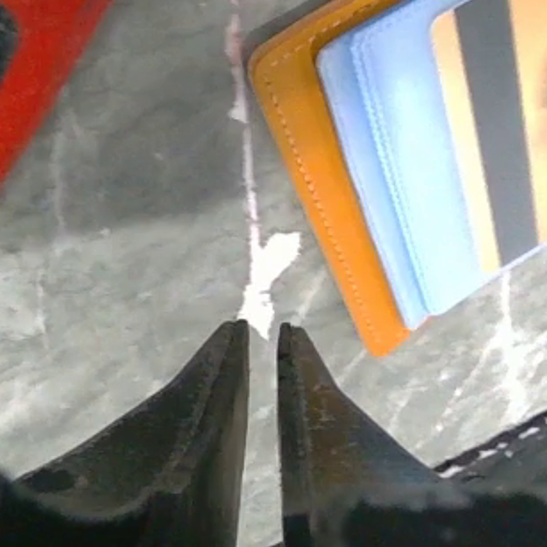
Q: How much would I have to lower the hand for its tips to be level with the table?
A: 3.4 centimetres.
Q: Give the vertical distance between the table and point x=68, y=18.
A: 1.5 centimetres.
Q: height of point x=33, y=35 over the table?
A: 1.5 centimetres.
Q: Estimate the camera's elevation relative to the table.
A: 13.2 centimetres.
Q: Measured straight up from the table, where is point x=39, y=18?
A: 1.5 centimetres.
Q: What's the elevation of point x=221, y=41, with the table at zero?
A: 0.0 centimetres.
